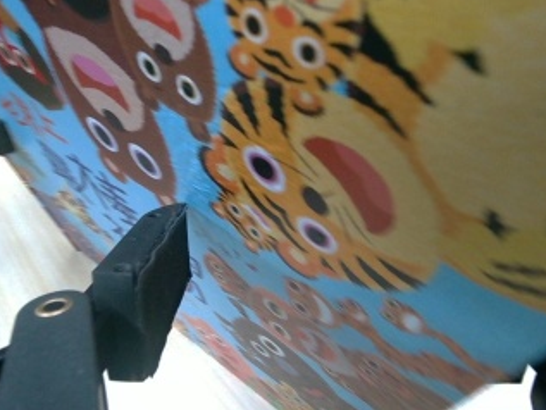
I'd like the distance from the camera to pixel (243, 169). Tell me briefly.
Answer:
9.1 cm, roughly.
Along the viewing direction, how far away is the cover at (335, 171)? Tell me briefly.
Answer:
Roughly 7.3 cm.
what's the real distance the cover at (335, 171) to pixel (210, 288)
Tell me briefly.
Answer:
Somewhere around 10.5 cm.
